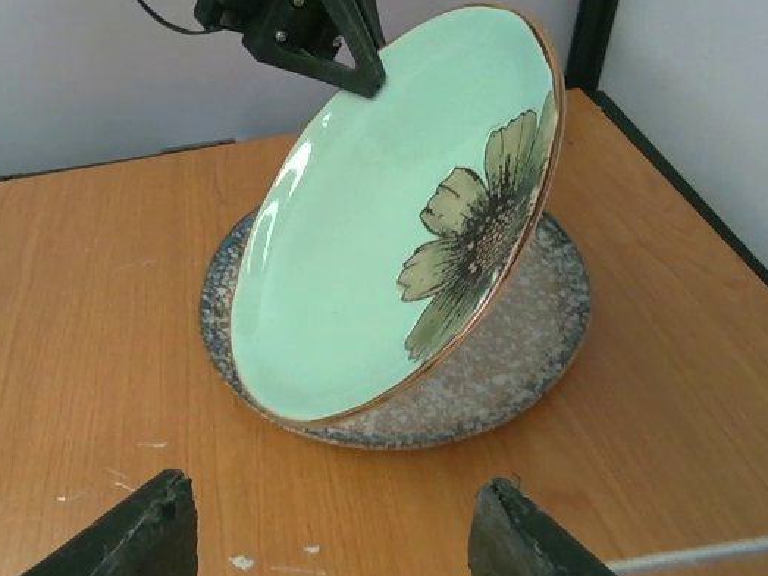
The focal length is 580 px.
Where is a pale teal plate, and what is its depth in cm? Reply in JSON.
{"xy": [398, 215], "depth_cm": 26.0}
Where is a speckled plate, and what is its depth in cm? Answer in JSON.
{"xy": [526, 341], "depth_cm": 37.6}
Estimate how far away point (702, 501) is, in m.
0.304
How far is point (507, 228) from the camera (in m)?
0.185
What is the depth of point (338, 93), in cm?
31.9
